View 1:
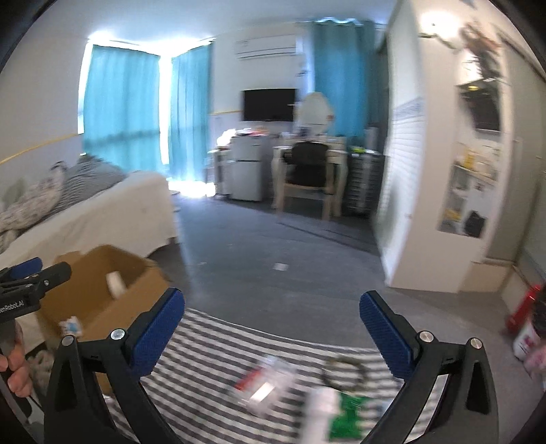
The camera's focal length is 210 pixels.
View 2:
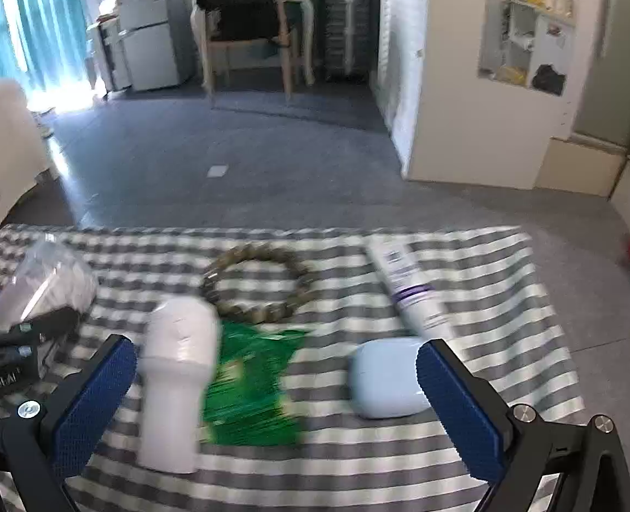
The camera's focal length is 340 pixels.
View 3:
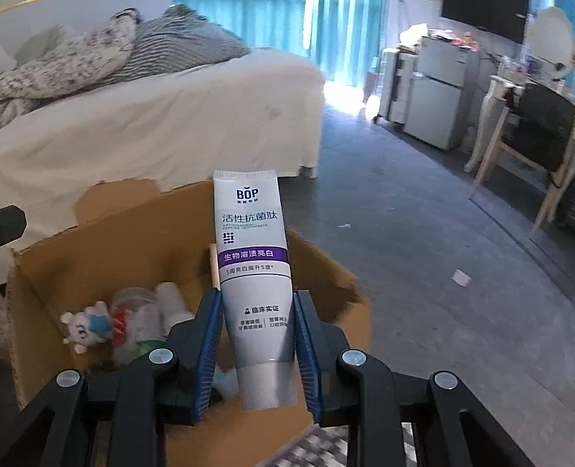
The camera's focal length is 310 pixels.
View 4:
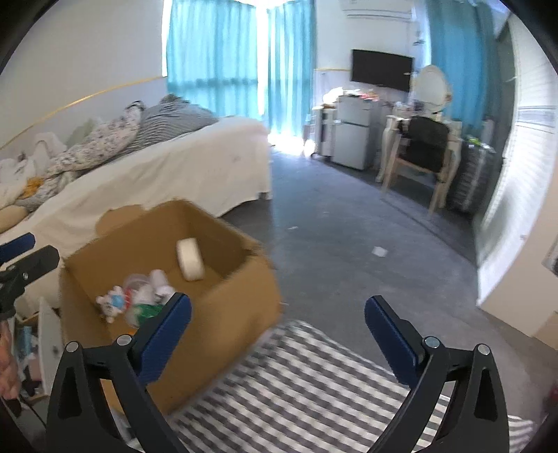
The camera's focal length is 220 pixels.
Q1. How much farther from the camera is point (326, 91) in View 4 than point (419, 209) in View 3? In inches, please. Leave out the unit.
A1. 31.8

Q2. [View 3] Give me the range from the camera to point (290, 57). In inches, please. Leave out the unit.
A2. 49.0

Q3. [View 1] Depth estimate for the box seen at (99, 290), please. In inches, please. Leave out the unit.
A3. 16.2

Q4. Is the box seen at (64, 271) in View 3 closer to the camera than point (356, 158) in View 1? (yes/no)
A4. yes

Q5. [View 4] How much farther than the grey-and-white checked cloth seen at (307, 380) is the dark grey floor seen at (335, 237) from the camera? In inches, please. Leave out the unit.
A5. 41.7

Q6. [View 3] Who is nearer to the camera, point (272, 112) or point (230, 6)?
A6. point (272, 112)

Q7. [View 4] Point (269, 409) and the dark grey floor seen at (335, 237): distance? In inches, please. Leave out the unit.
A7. 45.7

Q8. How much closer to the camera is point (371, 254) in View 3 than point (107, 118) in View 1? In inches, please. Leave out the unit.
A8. 26.2

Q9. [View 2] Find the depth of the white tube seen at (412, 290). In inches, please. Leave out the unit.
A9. 8.9

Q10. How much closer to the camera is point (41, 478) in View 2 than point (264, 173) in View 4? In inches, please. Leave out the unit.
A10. 55.1

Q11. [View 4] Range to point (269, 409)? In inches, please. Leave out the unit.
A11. 7.6

